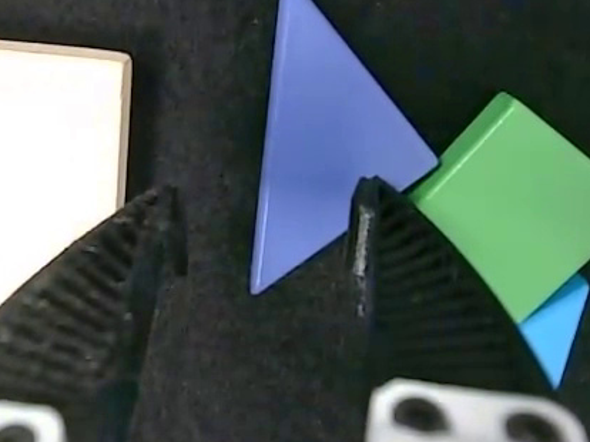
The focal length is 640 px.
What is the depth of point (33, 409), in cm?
7.3
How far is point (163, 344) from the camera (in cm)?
15.0
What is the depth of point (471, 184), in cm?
12.7
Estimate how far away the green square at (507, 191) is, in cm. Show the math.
Physical span: about 3.6 cm
Edges: (456, 140), (582, 266)
Apparent span = sqrt((582 - 456)^2 + (266 - 140)^2) = 178 px
Distance from the camera = focal length * physical span / apparent span = 640 * 3.6 / 178 = 12.9 cm
